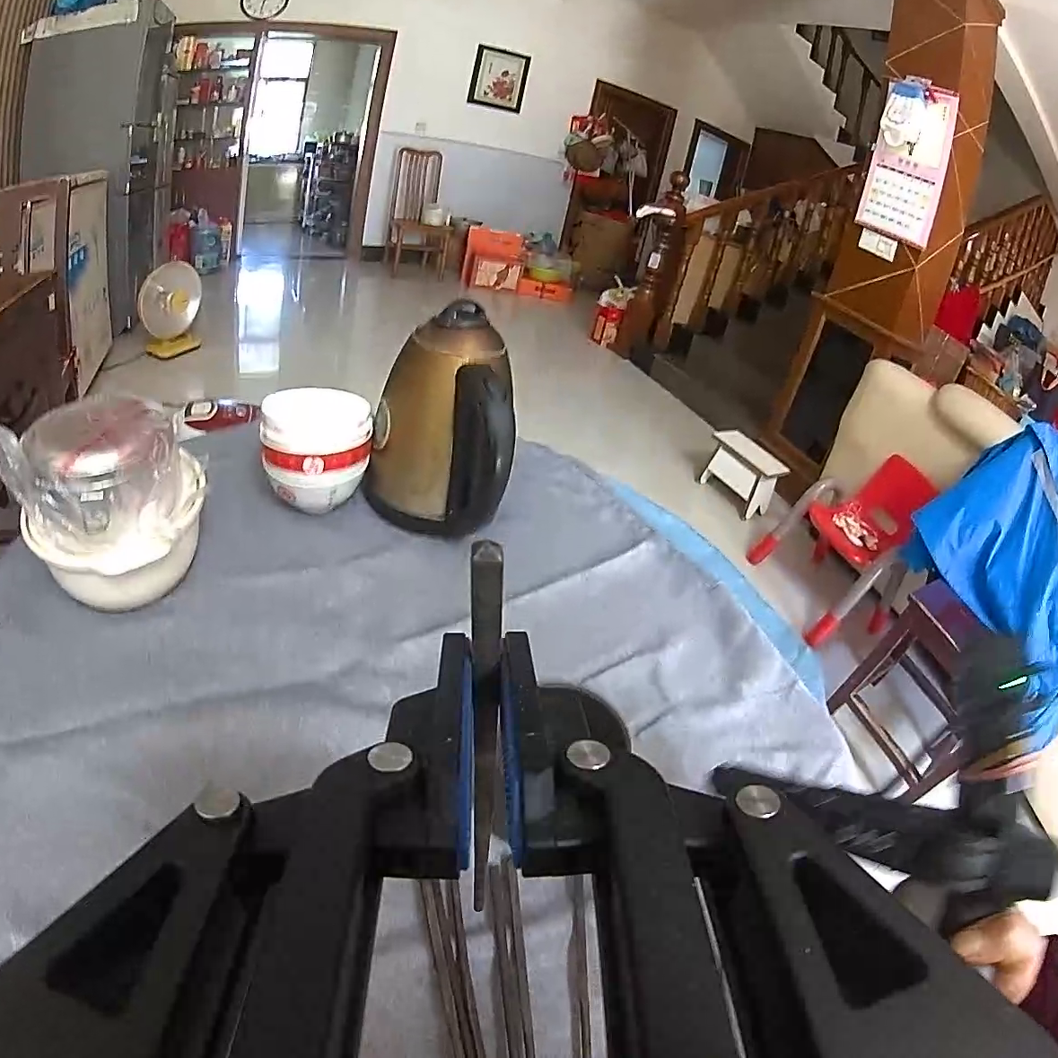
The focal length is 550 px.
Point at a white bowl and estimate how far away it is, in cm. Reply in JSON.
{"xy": [108, 502], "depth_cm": 34.7}
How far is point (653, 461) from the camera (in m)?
2.146
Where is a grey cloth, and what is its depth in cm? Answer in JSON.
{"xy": [262, 656], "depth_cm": 41.6}
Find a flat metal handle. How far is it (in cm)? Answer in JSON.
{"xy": [488, 599], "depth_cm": 11.2}
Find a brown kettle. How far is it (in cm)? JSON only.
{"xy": [443, 429], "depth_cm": 51.6}
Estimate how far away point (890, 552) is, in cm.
122.3
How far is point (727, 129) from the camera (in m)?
4.211
